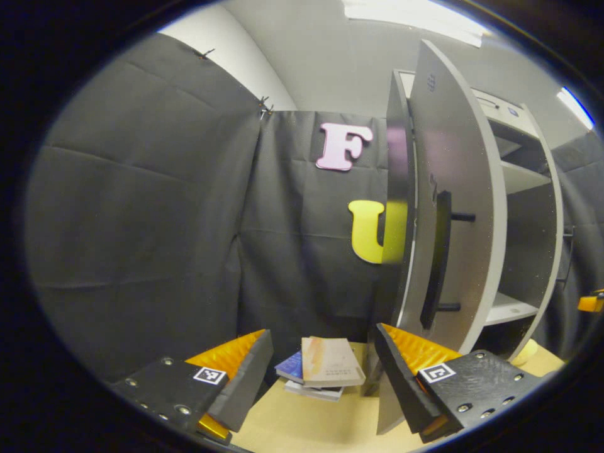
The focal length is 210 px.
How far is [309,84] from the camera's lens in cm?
209.5

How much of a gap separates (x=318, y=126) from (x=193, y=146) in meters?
0.705

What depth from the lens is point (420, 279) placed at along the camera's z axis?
0.953 feet

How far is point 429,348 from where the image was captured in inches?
3.08

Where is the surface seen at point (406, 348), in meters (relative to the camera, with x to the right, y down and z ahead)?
(0.061, 0.083, 0.087)

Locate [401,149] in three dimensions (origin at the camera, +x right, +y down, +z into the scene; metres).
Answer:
(0.240, -0.217, 0.415)

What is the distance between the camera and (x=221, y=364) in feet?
0.256

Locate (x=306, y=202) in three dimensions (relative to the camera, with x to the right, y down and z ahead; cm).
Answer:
(2.1, -12.8, 93.0)

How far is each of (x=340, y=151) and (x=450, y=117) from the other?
833 millimetres

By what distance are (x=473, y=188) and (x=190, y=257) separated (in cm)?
80.0

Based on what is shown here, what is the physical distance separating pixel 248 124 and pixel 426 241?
1084 millimetres

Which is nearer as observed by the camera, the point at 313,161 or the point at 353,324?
the point at 353,324

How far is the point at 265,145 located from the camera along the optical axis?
102.9 cm

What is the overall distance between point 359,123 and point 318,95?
198.0 cm

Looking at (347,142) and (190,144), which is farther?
(347,142)

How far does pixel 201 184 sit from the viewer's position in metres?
0.706

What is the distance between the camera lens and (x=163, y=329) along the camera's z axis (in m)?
0.487

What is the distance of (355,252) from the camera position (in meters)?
0.851

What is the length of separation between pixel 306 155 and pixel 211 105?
56.8 cm

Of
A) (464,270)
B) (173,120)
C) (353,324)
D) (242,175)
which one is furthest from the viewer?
(242,175)

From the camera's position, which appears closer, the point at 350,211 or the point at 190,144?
the point at 190,144

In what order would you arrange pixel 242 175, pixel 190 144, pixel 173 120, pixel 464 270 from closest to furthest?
pixel 464 270, pixel 173 120, pixel 190 144, pixel 242 175

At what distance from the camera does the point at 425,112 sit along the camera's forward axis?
0.917 ft
